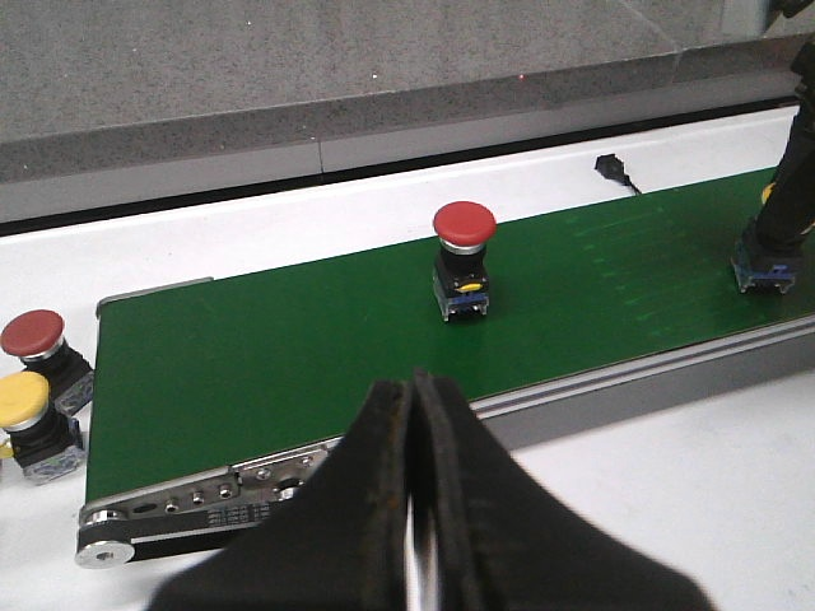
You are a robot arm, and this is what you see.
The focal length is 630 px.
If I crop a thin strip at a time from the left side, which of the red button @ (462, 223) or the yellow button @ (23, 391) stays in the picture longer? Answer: the red button
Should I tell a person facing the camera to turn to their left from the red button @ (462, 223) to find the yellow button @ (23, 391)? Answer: no
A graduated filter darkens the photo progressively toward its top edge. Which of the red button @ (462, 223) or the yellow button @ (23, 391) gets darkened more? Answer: the red button
